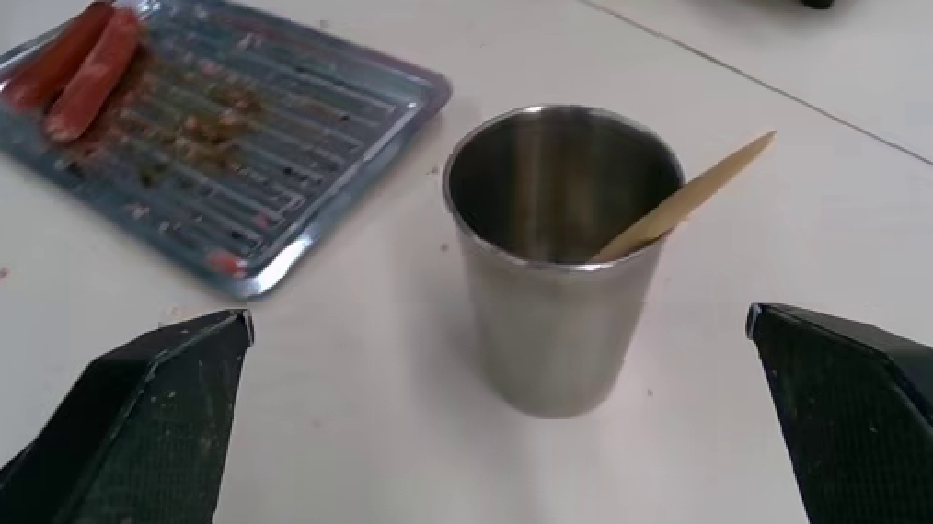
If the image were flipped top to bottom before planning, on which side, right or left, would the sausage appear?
Left.
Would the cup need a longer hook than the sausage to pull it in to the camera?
No.
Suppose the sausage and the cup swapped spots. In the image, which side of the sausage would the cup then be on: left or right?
Left.
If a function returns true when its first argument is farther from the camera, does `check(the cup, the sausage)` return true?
No.
